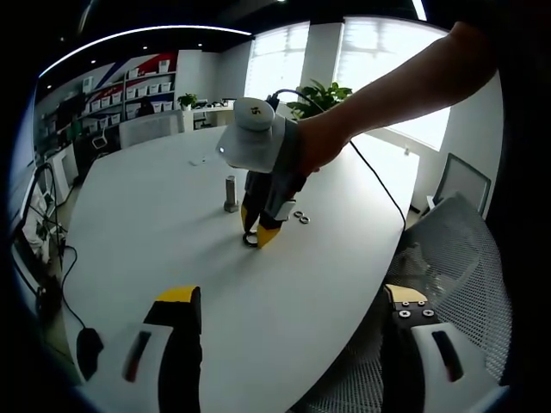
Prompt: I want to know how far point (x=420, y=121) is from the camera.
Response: That's 1.744 metres.

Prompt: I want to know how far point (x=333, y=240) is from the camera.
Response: That's 0.319 metres.

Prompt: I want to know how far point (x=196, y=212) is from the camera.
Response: That's 0.332 metres.

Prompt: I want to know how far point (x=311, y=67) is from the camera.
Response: That's 2.440 metres.

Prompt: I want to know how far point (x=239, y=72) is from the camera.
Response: That's 3.565 metres.

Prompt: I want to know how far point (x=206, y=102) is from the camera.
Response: That's 3.069 metres.

